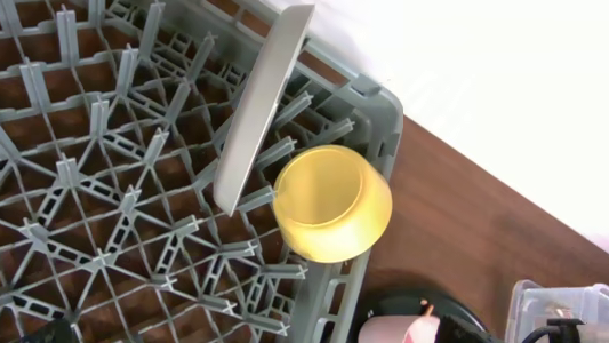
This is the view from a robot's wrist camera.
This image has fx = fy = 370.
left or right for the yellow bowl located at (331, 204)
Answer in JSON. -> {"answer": "right"}
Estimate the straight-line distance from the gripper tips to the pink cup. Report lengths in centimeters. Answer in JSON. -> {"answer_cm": 32.7}
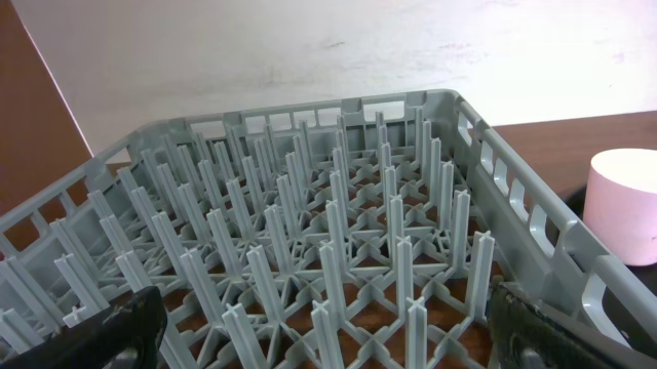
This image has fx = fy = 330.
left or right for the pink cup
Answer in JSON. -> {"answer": "right"}
